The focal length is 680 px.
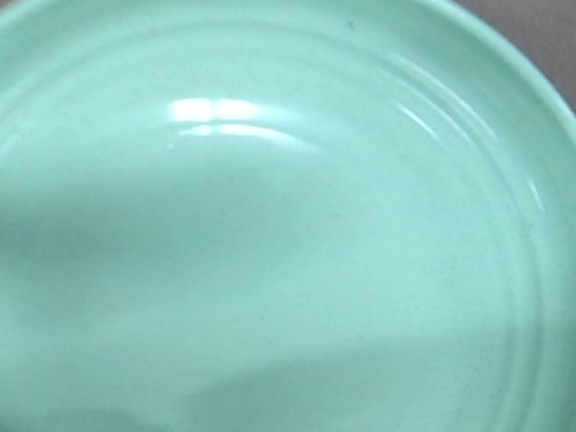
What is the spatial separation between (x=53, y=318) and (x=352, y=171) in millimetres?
89

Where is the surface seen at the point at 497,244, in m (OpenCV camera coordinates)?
(0.053, 0.008, 0.185)

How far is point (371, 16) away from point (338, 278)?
6.6 cm

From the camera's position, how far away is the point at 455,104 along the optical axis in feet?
0.569

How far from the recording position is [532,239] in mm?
182

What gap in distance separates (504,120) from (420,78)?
0.072 ft

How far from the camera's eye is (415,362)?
7.49 inches

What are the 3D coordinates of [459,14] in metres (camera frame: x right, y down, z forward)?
(0.036, -0.043, 0.155)

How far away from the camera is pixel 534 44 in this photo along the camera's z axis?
18.5cm

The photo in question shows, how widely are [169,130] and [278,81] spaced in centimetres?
3.0

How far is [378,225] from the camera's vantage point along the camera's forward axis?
0.601 ft

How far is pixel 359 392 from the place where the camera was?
0.623 ft

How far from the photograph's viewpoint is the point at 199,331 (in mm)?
183

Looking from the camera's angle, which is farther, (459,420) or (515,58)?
(459,420)

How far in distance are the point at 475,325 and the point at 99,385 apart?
0.104 m

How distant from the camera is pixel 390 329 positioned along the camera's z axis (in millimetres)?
188

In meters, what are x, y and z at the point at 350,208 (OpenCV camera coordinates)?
(0.016, -0.002, 0.182)

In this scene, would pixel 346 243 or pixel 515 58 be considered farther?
pixel 346 243

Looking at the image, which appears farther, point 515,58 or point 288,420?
point 288,420

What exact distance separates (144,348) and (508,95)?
0.363ft

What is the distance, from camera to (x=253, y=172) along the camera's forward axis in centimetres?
17.8
